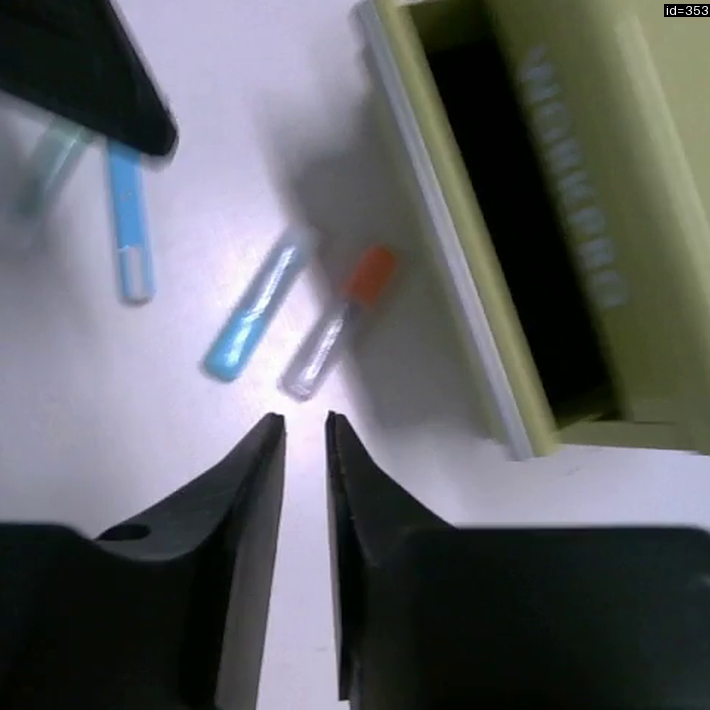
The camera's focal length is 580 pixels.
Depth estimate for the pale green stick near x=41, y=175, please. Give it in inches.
~14.4 inches

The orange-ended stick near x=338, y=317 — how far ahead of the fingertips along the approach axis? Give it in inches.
~7.9 inches

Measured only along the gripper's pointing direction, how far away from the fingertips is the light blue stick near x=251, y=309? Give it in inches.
~7.7 inches

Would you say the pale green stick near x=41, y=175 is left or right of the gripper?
left

